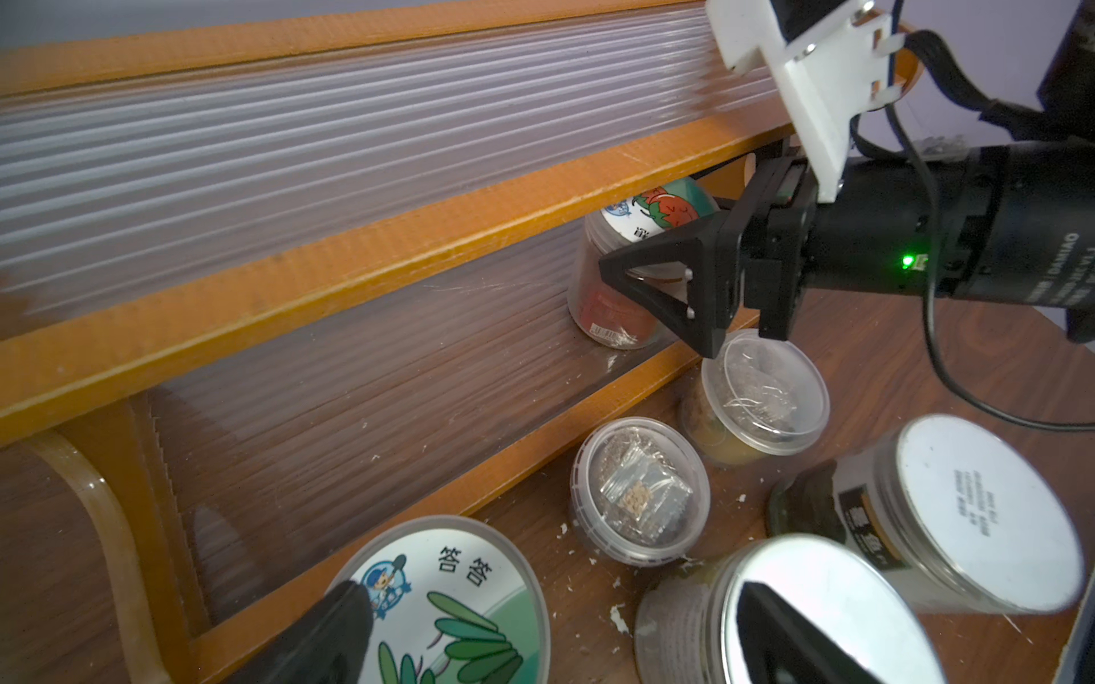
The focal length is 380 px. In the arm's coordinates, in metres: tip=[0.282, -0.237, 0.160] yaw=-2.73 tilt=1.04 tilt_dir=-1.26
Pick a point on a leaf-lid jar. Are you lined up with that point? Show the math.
Leaf-lid jar: pixel (450, 597)
Spot straight below the gripper: (523, 594)
Gap right in the picture ≈ -0.025 m
Gap up in the picture ≈ -0.001 m
Picture right, in the arm's axes = (cos(yaw), sin(yaw)) = (cos(-2.73), sin(-2.73)) = (-0.916, -0.400)
Picture up, in the arm's axes = (-sin(yaw), cos(yaw)) = (0.400, -0.916)
Move = gap right × picture right + gap up × picture up = -0.025 × (-0.916, -0.400) + (-0.001) × (0.400, -0.916) = (0.023, 0.011) m
New position = tip + move = (0.282, -0.237) + (0.023, 0.011) = (0.305, -0.226) m
Length of the move = √(0.023² + 0.011²) = 0.025 m
Lined up (within 0.02 m)? 0.025 ≥ 0.02, so no
